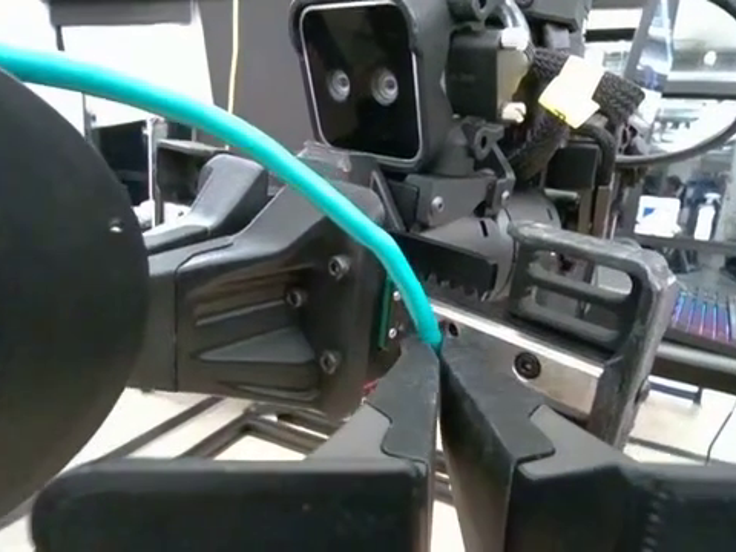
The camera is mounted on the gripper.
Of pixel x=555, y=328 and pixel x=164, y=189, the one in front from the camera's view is pixel x=555, y=328.
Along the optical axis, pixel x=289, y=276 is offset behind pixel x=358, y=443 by 5.9 centimetres.
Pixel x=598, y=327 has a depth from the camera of 10.5 centimetres.
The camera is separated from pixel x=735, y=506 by 3.3 centimetres.
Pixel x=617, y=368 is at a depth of 9.8 centimetres.
